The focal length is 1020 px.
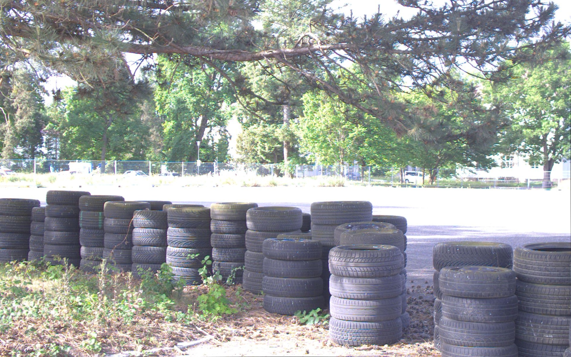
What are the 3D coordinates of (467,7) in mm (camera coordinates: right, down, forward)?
(2027, -1829, 11205)

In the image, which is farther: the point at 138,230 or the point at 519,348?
the point at 138,230

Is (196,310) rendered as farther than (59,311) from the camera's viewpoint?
Yes

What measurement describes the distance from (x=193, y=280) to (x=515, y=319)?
5.73 m

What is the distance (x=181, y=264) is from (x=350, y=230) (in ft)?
10.2

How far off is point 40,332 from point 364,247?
2939mm

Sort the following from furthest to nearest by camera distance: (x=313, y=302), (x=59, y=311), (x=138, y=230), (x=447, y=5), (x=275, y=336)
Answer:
1. (x=138, y=230)
2. (x=447, y=5)
3. (x=313, y=302)
4. (x=275, y=336)
5. (x=59, y=311)

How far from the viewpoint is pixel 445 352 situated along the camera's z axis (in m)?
8.19

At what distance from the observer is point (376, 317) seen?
850 cm

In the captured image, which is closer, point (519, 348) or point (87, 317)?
point (519, 348)

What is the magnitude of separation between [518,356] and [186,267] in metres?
5.74

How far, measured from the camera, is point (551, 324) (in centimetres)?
754

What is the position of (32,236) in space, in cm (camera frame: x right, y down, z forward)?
(-374, 91, 1520)

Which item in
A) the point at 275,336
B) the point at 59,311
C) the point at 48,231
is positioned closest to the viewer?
the point at 59,311

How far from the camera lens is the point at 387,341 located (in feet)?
27.8

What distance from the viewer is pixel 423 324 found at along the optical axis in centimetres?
980

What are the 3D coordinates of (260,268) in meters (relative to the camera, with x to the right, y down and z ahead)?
(-0.27, 1.07, 11.79)

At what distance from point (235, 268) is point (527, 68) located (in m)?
4.18

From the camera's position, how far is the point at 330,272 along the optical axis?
411 inches

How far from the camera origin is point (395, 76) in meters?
10.6

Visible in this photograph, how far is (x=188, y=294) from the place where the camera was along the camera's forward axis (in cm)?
1071

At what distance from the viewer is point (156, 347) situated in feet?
26.9

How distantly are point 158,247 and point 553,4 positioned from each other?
5.60m
